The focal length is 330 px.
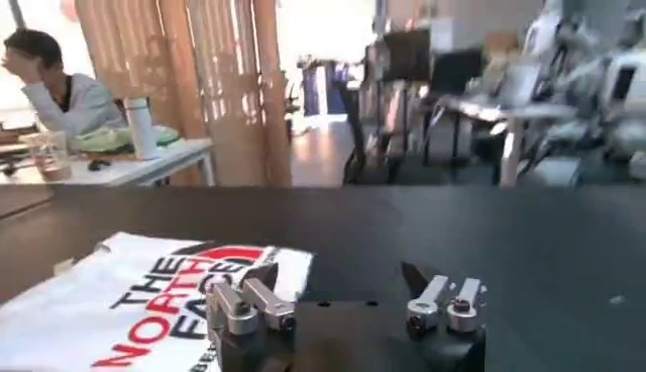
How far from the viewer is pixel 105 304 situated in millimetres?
345

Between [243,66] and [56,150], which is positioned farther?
[243,66]

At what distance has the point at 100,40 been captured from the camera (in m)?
2.169

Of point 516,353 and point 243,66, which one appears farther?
point 243,66

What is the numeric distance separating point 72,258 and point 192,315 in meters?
0.287

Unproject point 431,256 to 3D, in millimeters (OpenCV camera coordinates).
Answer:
(118, 73, 367)

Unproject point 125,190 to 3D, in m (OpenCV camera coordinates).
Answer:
(-0.448, -0.001, 0.732)

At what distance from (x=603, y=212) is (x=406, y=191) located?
254 millimetres

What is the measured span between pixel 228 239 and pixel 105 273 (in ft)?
0.502

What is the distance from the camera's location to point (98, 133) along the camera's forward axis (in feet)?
3.618

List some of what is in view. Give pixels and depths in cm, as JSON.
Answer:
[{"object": "shirt", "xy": [131, 302], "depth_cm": 34.3}]

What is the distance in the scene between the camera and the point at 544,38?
1.631 meters

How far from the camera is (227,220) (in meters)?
0.523

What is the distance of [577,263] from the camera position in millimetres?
326

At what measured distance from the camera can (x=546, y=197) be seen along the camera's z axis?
18.18 inches

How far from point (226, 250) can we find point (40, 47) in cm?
162.1

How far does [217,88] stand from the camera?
2.259 meters

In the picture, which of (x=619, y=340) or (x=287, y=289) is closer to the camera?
(x=619, y=340)
